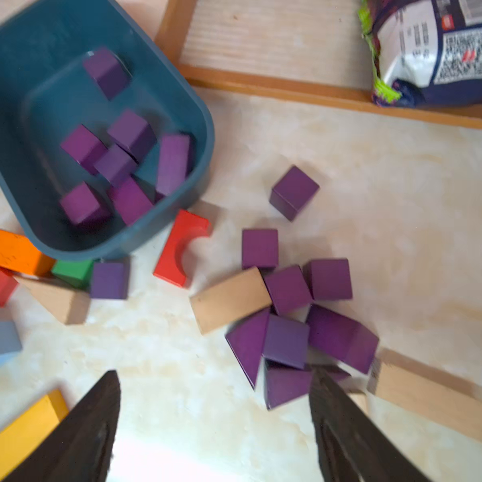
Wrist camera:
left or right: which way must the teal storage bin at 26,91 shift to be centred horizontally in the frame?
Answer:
Right
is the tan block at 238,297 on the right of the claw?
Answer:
Yes
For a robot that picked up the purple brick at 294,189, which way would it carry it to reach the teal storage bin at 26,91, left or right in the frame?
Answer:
Left
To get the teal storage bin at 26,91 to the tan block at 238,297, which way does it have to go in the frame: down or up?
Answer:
Down
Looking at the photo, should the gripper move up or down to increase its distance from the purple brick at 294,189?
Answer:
Down
